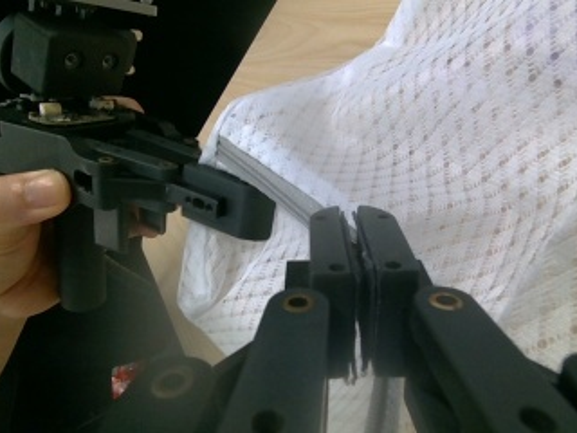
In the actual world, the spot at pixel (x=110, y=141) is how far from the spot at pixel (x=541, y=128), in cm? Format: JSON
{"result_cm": 16.4}
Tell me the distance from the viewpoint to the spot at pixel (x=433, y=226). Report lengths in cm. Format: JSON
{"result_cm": 15.6}
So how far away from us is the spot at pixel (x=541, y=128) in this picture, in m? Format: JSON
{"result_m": 0.137}
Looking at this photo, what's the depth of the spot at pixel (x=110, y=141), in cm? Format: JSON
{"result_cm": 15.9}
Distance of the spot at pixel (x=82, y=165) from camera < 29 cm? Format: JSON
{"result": true}
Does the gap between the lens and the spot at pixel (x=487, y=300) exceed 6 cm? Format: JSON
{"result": true}
